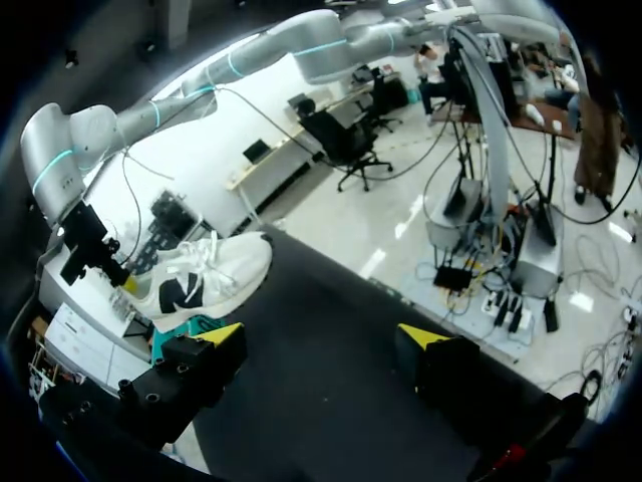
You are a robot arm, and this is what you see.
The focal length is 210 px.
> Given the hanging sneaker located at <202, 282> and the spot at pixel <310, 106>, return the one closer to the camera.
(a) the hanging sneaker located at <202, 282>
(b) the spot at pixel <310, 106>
a
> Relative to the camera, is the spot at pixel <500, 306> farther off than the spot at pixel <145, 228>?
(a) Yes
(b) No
b
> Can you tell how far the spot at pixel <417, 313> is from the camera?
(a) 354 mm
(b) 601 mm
a
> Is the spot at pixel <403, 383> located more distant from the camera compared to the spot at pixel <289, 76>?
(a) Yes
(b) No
b
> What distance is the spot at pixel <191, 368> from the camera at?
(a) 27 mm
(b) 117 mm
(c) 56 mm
c
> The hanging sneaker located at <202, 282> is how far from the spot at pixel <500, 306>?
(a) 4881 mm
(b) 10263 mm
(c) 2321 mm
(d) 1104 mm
d
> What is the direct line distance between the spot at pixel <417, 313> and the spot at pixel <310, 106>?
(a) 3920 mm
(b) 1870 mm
b
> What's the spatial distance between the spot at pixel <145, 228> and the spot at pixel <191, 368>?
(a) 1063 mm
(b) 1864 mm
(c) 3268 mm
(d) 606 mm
c
